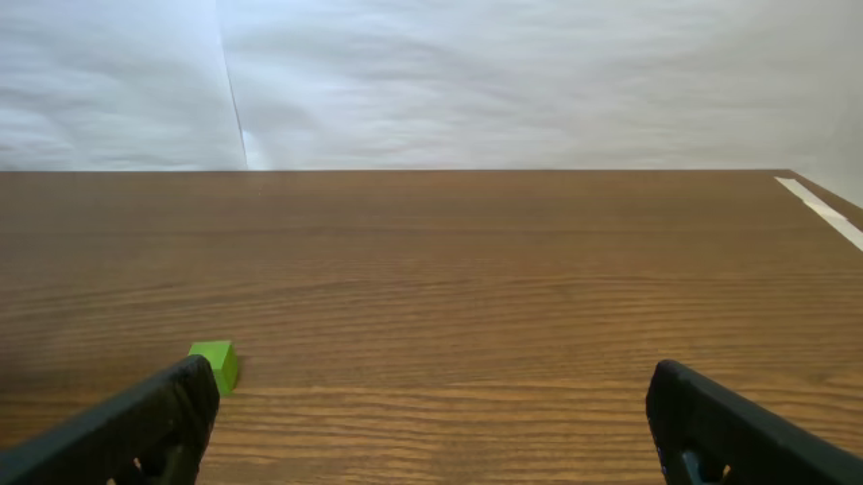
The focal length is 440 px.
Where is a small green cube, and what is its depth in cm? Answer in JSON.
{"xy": [217, 350], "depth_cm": 30.1}
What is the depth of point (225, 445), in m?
0.269
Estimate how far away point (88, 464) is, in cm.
6.4
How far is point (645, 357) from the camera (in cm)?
33.4
